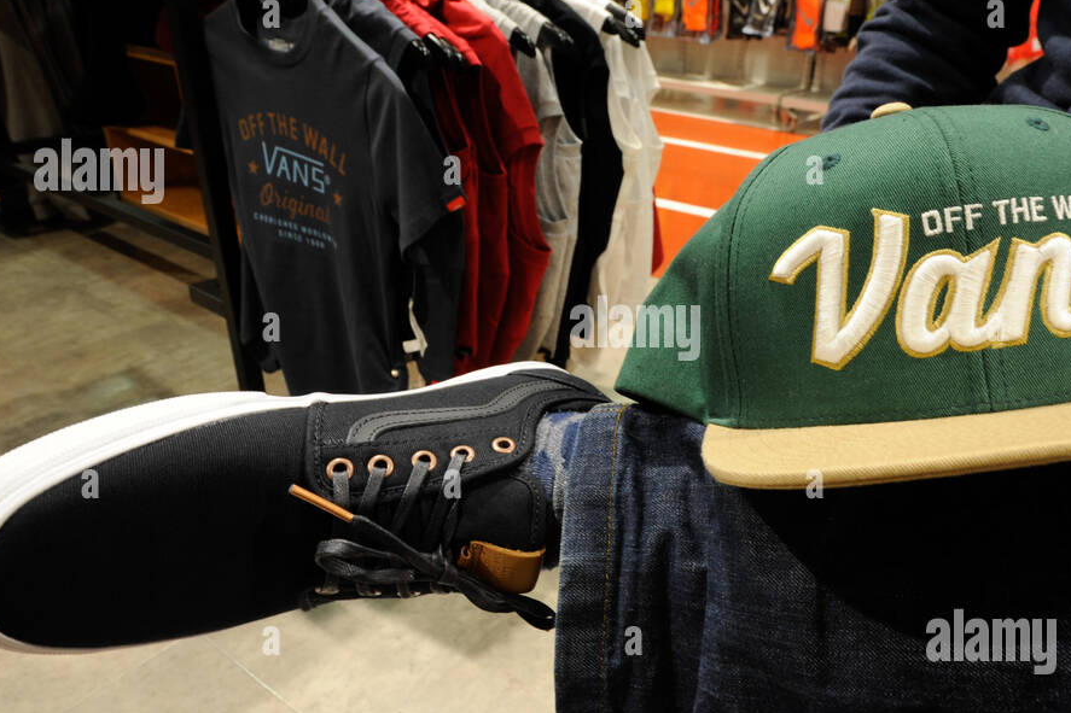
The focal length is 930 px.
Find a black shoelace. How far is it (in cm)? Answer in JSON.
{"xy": [401, 559], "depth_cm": 36.7}
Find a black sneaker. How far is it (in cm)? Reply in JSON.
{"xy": [257, 509], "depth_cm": 36.2}
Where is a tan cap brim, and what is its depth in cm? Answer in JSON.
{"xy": [1022, 432], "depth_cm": 27.0}
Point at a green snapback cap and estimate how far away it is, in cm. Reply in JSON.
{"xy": [944, 313], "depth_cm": 29.5}
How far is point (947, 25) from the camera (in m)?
0.45
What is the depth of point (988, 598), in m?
0.29
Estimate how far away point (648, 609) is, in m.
0.32
